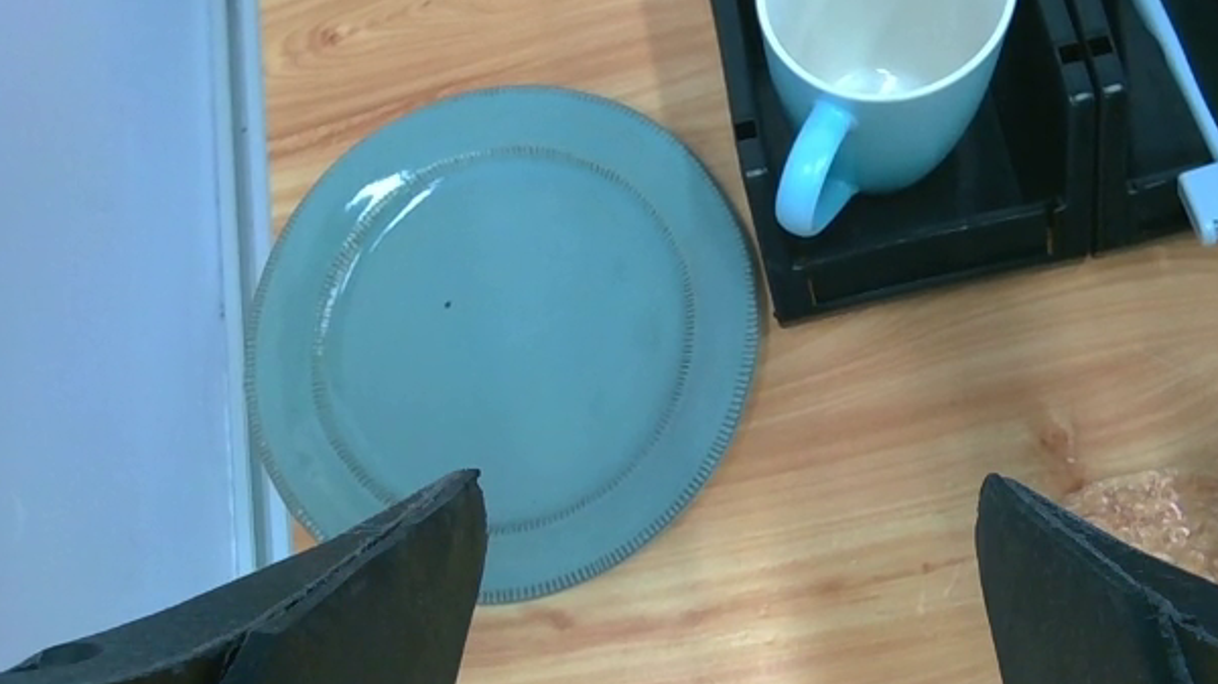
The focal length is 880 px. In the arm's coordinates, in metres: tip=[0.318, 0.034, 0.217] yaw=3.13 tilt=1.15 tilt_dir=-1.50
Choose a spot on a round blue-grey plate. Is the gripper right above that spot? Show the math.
Round blue-grey plate: at (502, 321)
Spot straight below the gripper: (817, 562)
Gap right in the picture: about -0.132 m
Gap up in the picture: about 0.100 m
Picture right, in the arm's axes = (cos(yaw), sin(yaw)) = (cos(3.13), sin(3.13)) = (-1.000, 0.012)
Picture up, in the arm's axes = (-sin(yaw), cos(yaw)) = (-0.012, -1.000)
Move = gap right * picture right + gap up * picture up = -0.132 * (-1.000, 0.012) + 0.100 * (-0.012, -1.000) = (0.131, -0.102) m
Goal = tip + move = (0.318, 0.034) + (0.131, -0.102) = (0.449, -0.068) m
Distance to move = sqrt(0.131^2 + (-0.102)^2) = 0.166 m
Lined up (within 0.02 m)? 0.166 >= 0.02, so no
